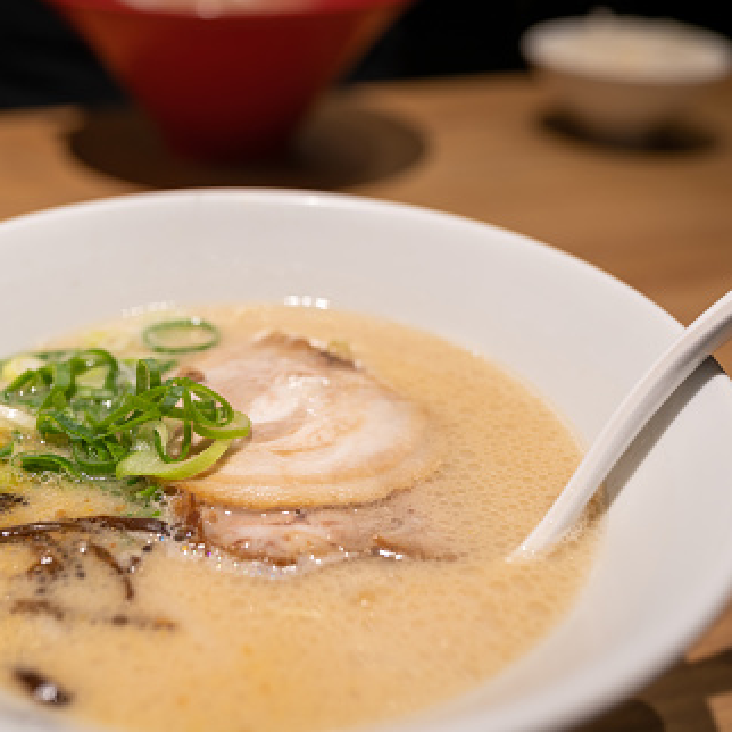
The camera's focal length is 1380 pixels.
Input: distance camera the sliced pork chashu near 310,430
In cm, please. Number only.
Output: 33.2
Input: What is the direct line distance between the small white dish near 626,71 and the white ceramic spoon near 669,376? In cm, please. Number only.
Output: 33.4
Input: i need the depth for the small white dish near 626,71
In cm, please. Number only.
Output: 59.3
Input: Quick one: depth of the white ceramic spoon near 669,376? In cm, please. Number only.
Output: 29.2
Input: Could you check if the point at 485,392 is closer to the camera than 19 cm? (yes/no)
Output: no
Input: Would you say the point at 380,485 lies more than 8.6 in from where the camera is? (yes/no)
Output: yes
